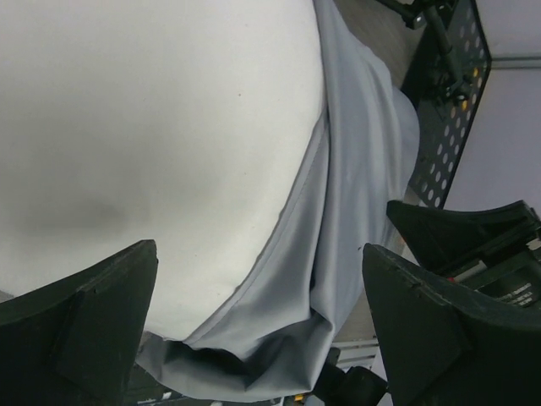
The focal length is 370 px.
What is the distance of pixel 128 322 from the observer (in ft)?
0.386

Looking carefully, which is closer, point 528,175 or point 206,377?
point 206,377

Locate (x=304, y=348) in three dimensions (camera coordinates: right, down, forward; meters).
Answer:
(0.022, 0.096, 0.239)

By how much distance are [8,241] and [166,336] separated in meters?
0.112

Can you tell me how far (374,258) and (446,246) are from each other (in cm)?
24.1

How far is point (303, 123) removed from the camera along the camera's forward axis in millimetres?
212

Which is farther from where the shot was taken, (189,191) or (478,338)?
(189,191)

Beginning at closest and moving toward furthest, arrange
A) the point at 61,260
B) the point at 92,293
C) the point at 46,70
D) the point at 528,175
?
the point at 92,293, the point at 46,70, the point at 61,260, the point at 528,175

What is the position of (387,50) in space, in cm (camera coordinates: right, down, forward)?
(19.5, -25.5, 61.2)

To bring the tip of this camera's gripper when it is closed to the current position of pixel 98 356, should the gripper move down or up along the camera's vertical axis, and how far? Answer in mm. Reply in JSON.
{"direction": "down", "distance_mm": 22}

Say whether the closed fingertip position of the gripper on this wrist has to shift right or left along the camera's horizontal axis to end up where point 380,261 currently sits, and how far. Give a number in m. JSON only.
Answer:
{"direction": "right", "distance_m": 0.043}

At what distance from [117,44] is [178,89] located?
3.0cm

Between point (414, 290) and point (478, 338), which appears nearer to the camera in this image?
point (478, 338)

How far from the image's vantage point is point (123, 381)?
11.5 cm

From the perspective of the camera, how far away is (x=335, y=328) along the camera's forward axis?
0.763 ft

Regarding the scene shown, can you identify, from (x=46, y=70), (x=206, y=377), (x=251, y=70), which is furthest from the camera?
(x=206, y=377)

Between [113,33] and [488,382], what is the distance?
157 mm

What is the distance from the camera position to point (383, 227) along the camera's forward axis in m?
0.336

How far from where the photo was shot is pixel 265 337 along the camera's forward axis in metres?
0.250

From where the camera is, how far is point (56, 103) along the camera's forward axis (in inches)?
5.21

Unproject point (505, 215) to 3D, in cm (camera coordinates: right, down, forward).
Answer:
(19.7, 1.0, 30.8)

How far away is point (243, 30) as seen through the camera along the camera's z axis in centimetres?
17.5

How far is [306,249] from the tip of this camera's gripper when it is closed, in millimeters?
69

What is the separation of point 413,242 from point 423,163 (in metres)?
0.407

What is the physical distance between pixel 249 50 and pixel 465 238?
26.0 centimetres

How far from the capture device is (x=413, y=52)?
0.677 meters

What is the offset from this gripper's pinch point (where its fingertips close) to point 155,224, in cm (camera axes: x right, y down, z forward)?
(-5.0, -0.9, 2.3)
